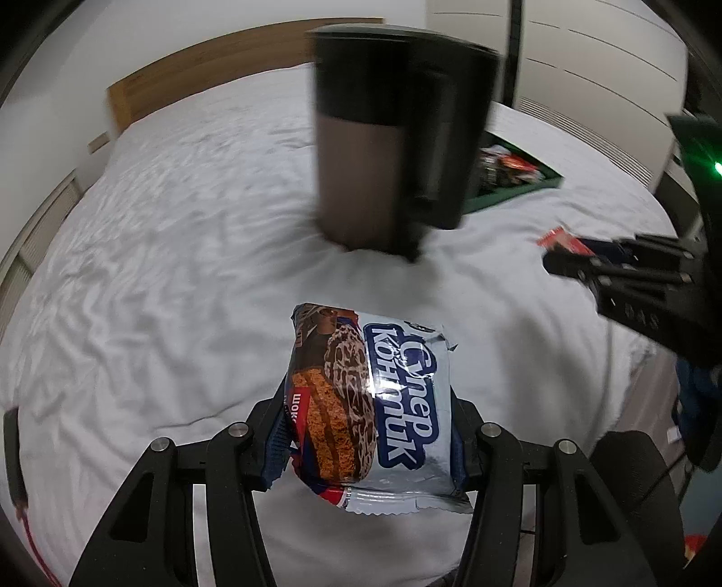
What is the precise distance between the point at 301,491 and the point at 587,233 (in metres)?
0.47

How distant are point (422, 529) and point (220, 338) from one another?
0.694ft

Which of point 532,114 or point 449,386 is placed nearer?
point 449,386

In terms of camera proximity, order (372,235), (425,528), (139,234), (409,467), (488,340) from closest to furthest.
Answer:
1. (409,467)
2. (425,528)
3. (488,340)
4. (372,235)
5. (139,234)

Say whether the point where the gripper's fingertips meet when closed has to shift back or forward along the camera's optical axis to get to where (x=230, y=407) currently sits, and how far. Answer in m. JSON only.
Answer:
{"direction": "forward", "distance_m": 0.050}

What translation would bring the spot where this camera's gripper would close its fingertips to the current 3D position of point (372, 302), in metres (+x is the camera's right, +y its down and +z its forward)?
(0.009, -0.036, 0.102)

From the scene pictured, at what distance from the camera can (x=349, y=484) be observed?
7.3cm

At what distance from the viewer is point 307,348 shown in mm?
92

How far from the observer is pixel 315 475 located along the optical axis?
0.07m

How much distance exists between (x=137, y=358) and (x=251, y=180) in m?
0.30

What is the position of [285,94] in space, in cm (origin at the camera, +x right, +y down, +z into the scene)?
(-34.8, -94.6, 95.4)

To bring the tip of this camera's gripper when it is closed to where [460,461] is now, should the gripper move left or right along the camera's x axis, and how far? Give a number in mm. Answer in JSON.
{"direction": "right", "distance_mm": 29}

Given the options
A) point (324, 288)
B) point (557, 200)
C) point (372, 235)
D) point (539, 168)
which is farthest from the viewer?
point (539, 168)

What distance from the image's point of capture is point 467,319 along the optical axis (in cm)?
21.9

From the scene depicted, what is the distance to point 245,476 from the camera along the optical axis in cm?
6.1

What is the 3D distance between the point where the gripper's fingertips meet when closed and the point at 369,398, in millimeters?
51

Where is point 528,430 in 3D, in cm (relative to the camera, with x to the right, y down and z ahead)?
(12.1, 9.2, 16.1)

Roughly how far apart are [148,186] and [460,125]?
0.64 meters

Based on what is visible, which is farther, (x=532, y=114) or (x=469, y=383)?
(x=532, y=114)

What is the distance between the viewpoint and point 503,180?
1.151 feet

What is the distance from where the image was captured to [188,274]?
26.5 centimetres

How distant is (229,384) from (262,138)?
562 mm

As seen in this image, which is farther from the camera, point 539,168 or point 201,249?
point 539,168

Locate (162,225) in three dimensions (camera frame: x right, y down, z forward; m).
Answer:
(-0.297, -0.116, 0.321)

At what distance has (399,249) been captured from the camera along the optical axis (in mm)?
290

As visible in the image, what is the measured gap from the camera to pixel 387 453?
0.07 meters

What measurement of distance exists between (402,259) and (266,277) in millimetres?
135
